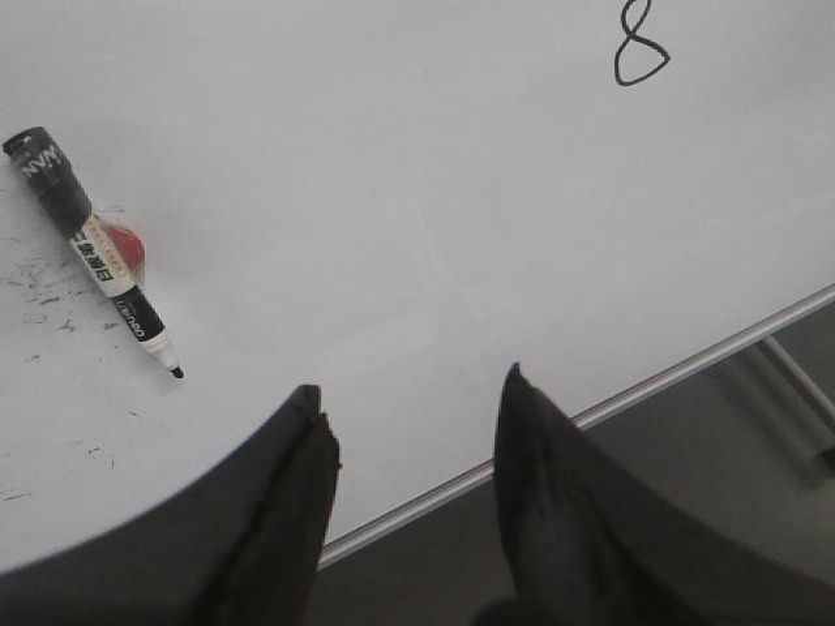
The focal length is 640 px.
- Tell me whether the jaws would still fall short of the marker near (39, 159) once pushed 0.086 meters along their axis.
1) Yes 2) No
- 1)
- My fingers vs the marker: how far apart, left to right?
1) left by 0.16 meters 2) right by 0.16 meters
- 1)
